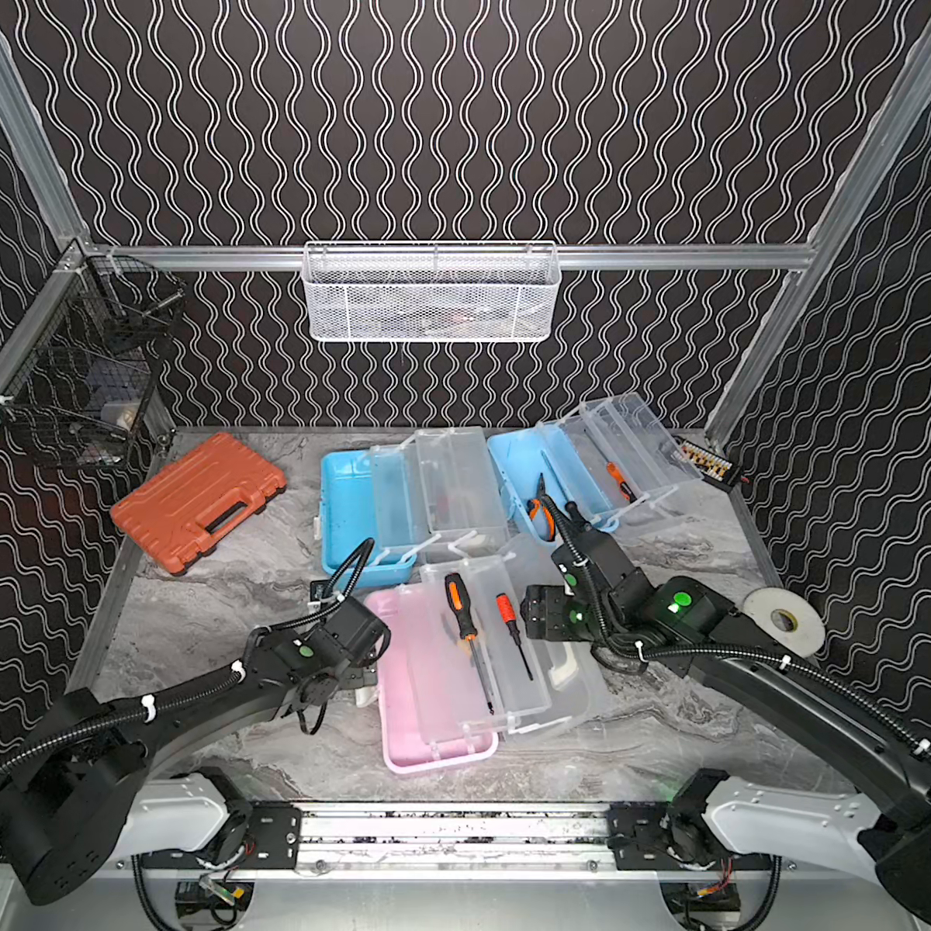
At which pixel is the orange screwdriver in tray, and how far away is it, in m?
(611, 468), 1.032 m
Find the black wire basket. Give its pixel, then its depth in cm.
(88, 371), 92.2 cm
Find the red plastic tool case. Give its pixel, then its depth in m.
(180, 514), 1.028 m
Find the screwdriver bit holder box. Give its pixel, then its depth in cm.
(716, 468), 113.6 cm
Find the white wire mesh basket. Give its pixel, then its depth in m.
(407, 292), 0.612 m
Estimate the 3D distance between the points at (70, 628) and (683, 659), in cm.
90.2
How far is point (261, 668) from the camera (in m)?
0.577
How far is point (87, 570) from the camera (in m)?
0.982
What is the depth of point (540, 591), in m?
0.702
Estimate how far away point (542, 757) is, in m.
0.825
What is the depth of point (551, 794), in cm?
79.7
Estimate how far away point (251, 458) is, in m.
1.112
